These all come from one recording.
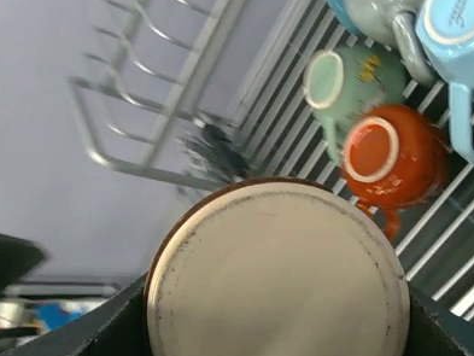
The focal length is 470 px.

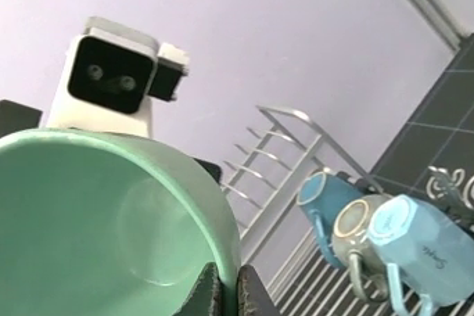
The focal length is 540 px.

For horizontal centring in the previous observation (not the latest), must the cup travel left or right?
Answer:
left
